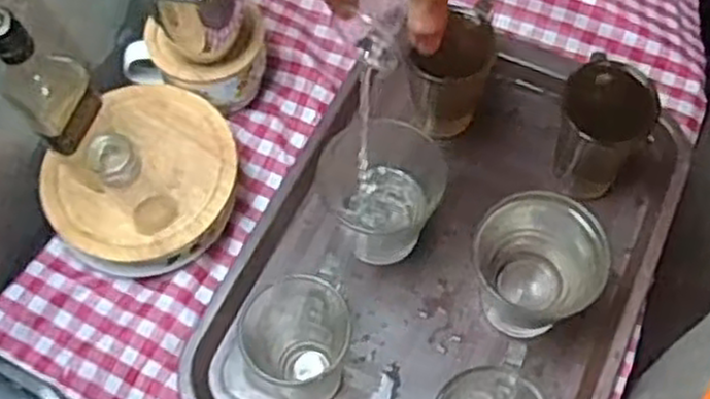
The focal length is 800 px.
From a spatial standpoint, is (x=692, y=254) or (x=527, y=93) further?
(x=692, y=254)

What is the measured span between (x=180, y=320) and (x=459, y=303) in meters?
0.221

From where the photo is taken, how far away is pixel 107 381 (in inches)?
24.22

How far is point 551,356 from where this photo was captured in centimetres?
61.5

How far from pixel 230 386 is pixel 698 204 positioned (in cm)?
104.9

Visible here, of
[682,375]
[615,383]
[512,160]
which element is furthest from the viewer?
[512,160]

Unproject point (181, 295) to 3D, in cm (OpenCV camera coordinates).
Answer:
(-13.7, 7.6, 63.9)

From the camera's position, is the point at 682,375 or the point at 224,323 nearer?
the point at 682,375

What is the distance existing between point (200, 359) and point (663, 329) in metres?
0.915

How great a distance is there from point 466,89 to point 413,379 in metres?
0.242

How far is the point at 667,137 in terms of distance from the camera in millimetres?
684

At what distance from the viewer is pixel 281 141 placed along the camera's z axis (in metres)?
0.707

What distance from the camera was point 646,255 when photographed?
653 mm

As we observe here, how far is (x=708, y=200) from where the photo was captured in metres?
1.392

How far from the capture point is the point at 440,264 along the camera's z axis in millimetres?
657

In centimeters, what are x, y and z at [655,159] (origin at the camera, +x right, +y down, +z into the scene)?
(25.8, -3.5, 68.1)

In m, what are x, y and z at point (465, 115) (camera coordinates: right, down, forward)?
(0.094, -0.071, 0.680)

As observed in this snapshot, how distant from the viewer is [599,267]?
21.80 inches

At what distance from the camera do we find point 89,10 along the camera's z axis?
655 mm

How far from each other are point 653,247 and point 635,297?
0.154 ft

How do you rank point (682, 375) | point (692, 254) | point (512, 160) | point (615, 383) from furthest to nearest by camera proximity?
point (692, 254) → point (512, 160) → point (615, 383) → point (682, 375)

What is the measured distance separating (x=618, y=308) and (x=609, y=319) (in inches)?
0.49
